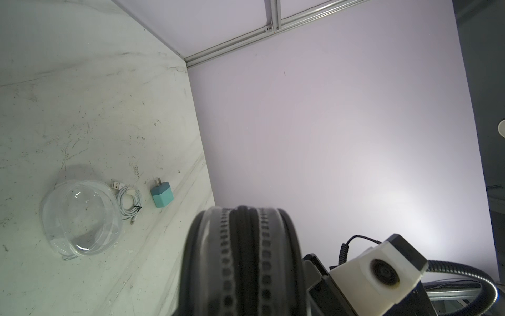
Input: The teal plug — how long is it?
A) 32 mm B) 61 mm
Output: B) 61 mm
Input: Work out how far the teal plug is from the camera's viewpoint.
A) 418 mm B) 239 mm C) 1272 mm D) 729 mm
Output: A) 418 mm
